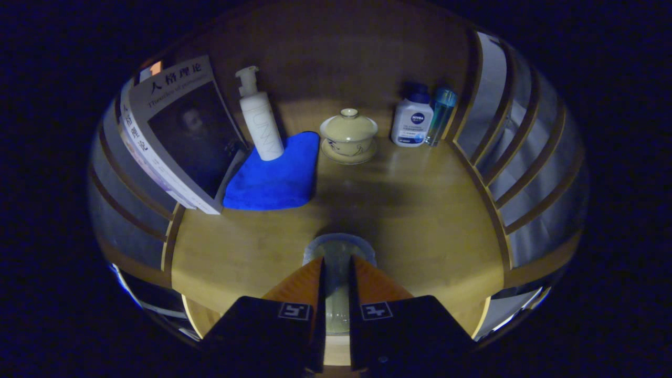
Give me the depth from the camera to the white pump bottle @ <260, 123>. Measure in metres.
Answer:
Approx. 0.207 metres
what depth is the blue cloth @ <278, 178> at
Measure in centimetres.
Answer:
Approx. 22.1 centimetres
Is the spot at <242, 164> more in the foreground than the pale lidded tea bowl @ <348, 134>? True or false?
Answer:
False
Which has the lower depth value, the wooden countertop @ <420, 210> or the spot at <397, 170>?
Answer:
The wooden countertop @ <420, 210>
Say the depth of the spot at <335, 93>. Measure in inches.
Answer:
Approx. 8.5 inches
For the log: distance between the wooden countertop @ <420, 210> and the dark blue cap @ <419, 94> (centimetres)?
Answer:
Approx. 19.0 centimetres
